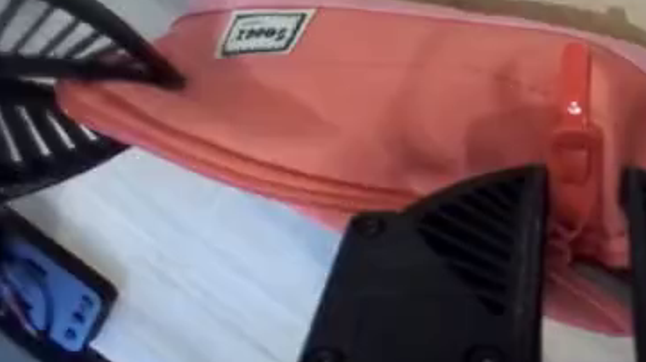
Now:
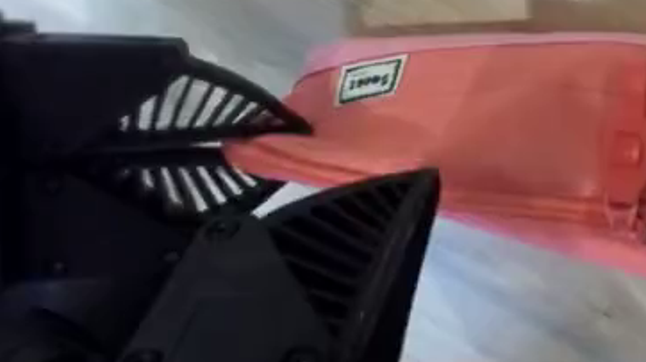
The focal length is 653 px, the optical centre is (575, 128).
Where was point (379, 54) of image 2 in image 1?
[281, 4]
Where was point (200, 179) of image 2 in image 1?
[19, 121]
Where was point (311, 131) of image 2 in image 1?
[178, 85]
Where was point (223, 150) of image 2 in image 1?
[57, 91]
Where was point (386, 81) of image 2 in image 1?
[282, 36]
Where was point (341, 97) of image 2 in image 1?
[224, 47]
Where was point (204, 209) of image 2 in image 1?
[18, 160]
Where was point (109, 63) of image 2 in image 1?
out of view
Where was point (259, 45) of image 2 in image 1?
out of view
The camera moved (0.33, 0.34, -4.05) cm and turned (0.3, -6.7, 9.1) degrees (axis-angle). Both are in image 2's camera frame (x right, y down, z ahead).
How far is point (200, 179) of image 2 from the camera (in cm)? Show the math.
Match in image 1: (19, 121)
Lens distortion: small
Corrected for the turn = (19, 121) rotated by (-0.3, 6.7, -9.1) degrees = (144, 200)
Parallax in x = 144 - 200 = -56 px
Pixels from centre = 144 - 575 = -431 px
Depth = (focal length * move right - pixels from centre * move ahead) / parallax = (653 * 0.33 - (-431) * (-4.05)) / (-56) = (215.49 - 1745.55) / (-56) = -1530.06 / (-56) = 27.3 cm
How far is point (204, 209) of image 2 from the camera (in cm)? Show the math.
Match in image 1: (18, 160)
Lens distortion: small
Corrected for the turn = (18, 160) rotated by (-0.3, 6.7, -9.1) degrees = (149, 235)
Parallax in x = 149 - 204 = -55 px
Pixels from centre = 149 - 575 = -426 px
Depth = (focal length * move right - pixels from centre * move ahead) / parallax = (653 * 0.33 - (-426) * (-4.05)) / (-55) = (215.49 - 1725.3) / (-55) = -1509.81 / (-55) = 27.5 cm
